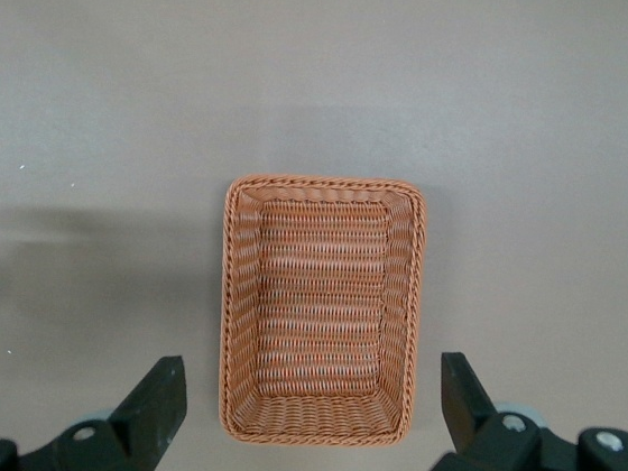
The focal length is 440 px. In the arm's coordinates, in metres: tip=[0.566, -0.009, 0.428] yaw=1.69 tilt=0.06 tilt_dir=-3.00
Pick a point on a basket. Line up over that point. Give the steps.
Basket: at (323, 251)
Where the gripper would land: (332, 229)
Offset right in the image ≈ -0.012 m
Offset up in the image ≈ -0.029 m
Image right, in the arm's axes = (cos(yaw), sin(yaw)) = (cos(1.69), sin(1.69)) = (-0.119, 0.993)
Image up, in the arm's axes = (-sin(yaw), cos(yaw)) = (-0.993, -0.119)
Move = offset right × image right + offset up × image up = -0.012 × (-0.119, 0.993) + (-0.029) × (-0.993, -0.119) = (0.030, -0.008) m
Target = tip + move = (0.566, -0.009) + (0.030, -0.008) = (0.596, -0.017) m
Length of the move = √(0.030² + (-0.008)²) = 0.031 m
Lined up before moving (within 0.02 m)? 0.031 ≥ 0.02, so no
